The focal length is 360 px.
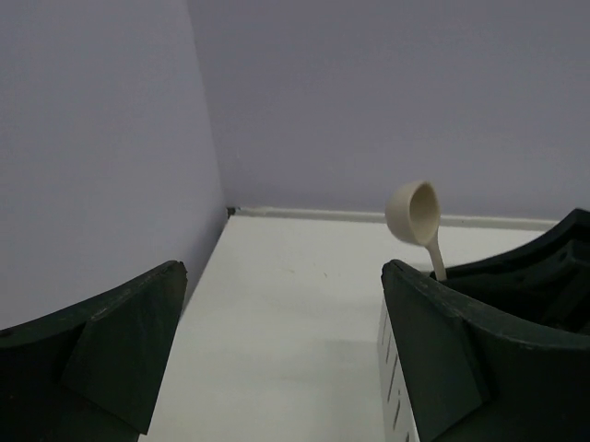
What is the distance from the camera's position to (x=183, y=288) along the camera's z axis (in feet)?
0.49

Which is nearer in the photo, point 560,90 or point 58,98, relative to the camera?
point 58,98

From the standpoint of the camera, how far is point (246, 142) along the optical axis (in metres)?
0.62

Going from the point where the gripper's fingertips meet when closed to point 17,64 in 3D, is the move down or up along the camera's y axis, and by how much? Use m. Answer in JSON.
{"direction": "up", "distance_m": 0.132}

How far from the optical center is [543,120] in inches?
20.80

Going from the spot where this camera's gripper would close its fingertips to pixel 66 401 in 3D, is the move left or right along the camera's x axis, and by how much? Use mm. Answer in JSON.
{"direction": "left", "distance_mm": 43}

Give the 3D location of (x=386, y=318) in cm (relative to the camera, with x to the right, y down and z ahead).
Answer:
(8.8, 9.0, 35.4)

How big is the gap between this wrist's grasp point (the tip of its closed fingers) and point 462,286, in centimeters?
17.4

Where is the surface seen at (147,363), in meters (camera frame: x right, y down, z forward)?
(-0.047, 0.043, 0.113)

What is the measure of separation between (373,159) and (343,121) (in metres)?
0.09

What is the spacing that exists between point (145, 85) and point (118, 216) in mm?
158

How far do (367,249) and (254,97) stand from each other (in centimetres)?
29.9

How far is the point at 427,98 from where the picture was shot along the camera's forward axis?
1.758 ft

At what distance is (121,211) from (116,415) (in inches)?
12.79

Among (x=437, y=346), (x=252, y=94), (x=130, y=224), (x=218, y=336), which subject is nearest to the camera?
(x=437, y=346)

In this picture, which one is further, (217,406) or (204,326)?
(204,326)

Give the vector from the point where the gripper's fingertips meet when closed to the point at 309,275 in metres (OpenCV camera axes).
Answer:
(0.023, 0.055, 0.371)

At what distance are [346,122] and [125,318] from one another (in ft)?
1.73

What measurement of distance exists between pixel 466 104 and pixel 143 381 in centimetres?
56.5

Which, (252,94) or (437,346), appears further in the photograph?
(252,94)

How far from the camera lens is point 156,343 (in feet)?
0.39

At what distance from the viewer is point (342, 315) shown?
461mm

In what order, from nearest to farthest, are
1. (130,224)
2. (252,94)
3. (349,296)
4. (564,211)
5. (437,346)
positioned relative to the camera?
(437,346)
(130,224)
(349,296)
(252,94)
(564,211)

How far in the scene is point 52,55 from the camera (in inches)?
11.19

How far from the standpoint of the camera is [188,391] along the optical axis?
1.258 feet

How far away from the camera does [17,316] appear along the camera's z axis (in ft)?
0.87

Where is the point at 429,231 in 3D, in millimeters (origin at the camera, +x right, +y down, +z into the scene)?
(97, 4, 265)
